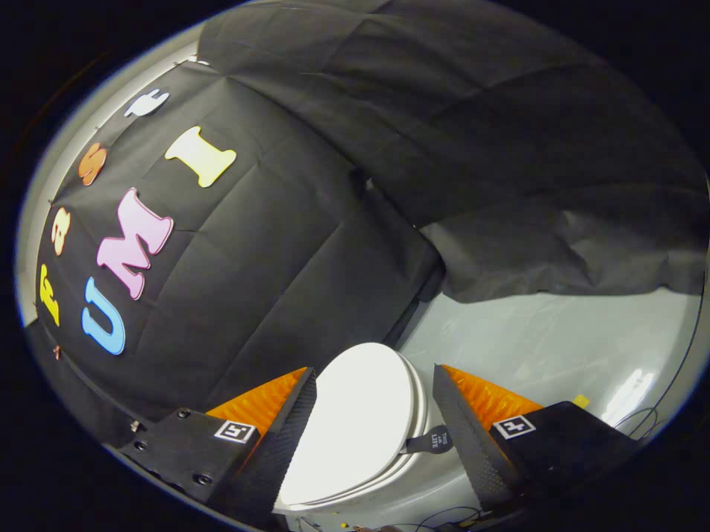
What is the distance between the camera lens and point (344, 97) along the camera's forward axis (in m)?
0.529

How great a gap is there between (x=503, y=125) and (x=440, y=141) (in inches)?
6.89

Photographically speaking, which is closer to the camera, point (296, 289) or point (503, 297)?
point (503, 297)

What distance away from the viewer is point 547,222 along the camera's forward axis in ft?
1.435

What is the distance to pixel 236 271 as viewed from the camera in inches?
25.87

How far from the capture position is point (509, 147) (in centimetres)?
38.5

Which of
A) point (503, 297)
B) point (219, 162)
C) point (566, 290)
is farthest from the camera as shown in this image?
point (219, 162)

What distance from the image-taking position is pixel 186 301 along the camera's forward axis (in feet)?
2.062

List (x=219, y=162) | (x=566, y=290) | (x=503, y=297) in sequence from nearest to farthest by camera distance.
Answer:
(x=566, y=290), (x=503, y=297), (x=219, y=162)

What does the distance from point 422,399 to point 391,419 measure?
47mm

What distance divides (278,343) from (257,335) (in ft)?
0.229

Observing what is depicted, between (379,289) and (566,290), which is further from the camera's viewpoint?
(379,289)

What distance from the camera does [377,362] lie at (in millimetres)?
340

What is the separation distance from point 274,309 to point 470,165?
69.3 centimetres

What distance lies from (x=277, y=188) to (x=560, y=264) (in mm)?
790

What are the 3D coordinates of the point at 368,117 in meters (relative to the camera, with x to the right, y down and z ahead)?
(0.025, -0.472, 0.556)

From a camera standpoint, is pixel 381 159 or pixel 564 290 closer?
pixel 564 290

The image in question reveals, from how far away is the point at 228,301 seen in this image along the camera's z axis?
2.149ft

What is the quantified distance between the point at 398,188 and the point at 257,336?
68.2 cm

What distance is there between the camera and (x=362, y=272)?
2.443 feet

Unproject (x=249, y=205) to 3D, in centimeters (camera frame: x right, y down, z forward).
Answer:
(-31.4, -20.7, 65.8)

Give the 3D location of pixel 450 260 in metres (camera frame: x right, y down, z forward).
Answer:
(0.318, -0.024, 0.778)

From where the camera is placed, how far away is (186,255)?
2.040 ft
